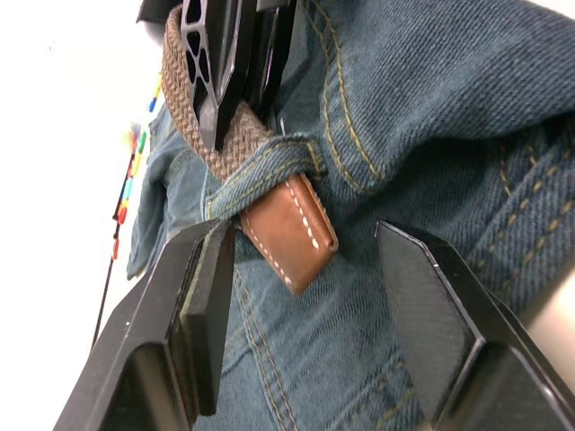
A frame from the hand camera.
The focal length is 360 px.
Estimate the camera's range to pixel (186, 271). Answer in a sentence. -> In this image, the depth of pixel (186, 271) is roughly 6.7 cm.
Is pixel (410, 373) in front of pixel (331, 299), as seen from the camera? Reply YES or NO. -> YES
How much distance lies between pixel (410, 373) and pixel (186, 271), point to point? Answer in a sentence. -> The vector from pixel (410, 373) to pixel (186, 271) has a length of 6.1 cm.
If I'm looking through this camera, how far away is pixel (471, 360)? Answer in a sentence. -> Pixel (471, 360) appears at a camera distance of 6.1 cm.
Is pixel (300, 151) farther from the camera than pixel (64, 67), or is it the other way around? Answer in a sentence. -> Of pixel (300, 151) and pixel (64, 67), the one with the larger depth is pixel (64, 67).
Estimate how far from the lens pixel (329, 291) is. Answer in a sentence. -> The photo places pixel (329, 291) at a depth of 11.9 cm.
